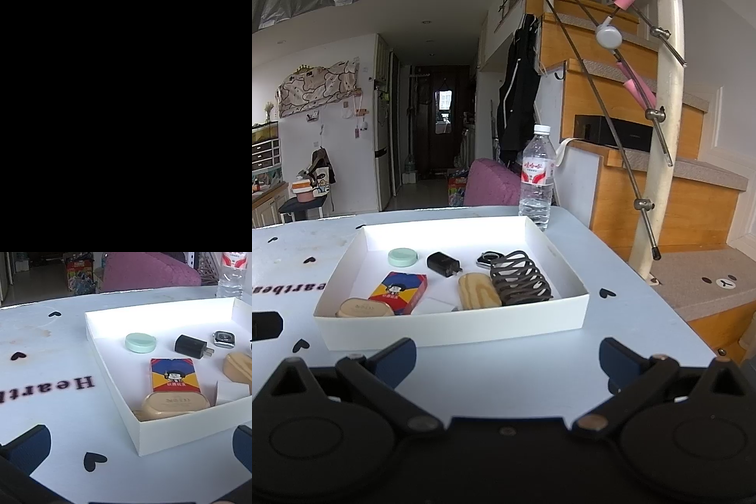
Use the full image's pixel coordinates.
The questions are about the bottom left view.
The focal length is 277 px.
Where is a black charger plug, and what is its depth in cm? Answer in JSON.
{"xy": [193, 346], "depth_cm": 40.7}
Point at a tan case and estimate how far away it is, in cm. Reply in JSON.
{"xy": [175, 405], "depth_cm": 27.0}
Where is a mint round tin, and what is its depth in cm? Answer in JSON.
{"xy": [141, 341], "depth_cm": 42.4}
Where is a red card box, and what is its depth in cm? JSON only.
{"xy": [174, 379], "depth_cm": 33.5}
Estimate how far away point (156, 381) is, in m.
0.33
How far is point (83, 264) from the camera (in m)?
2.70
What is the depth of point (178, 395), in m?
0.28
